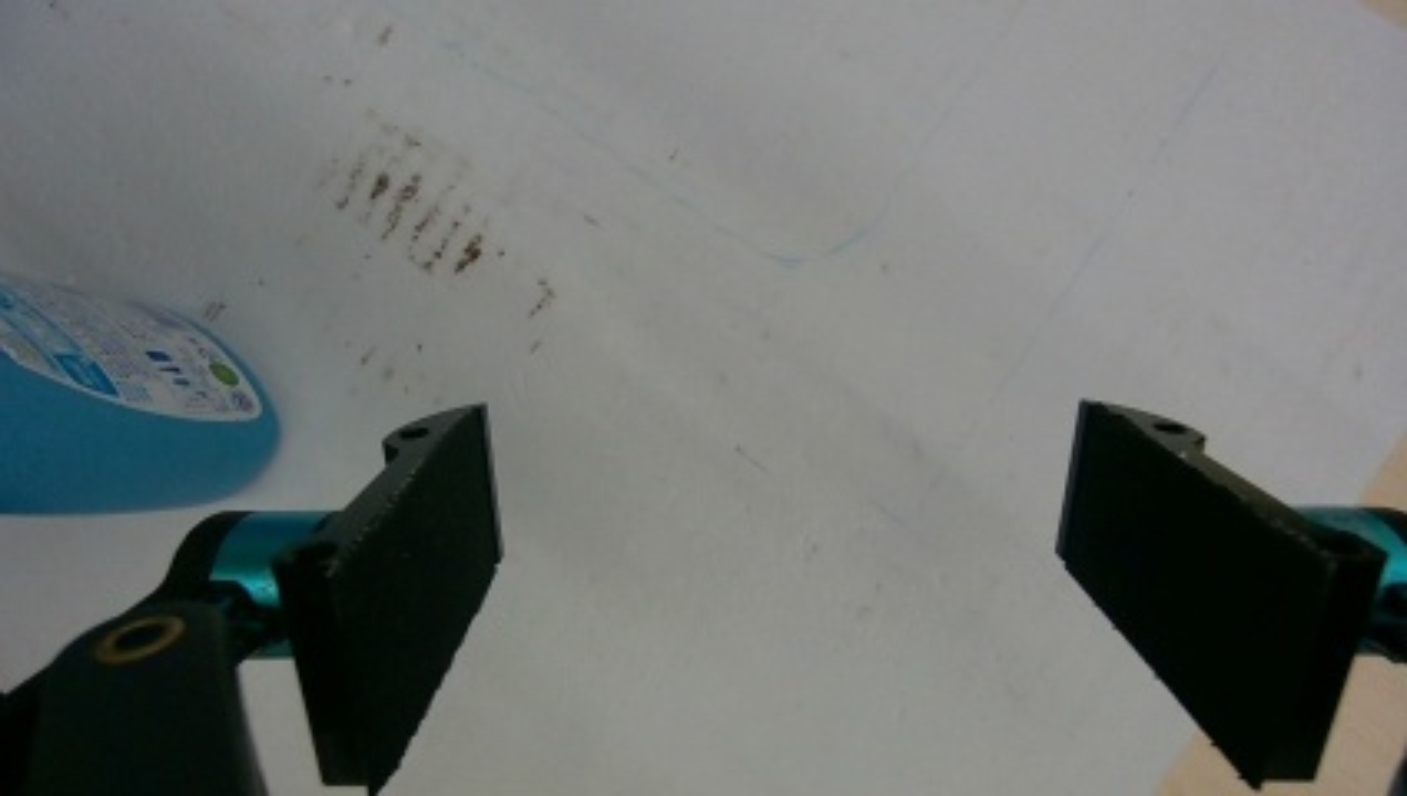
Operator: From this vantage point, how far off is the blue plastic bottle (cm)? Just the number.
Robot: 19.6
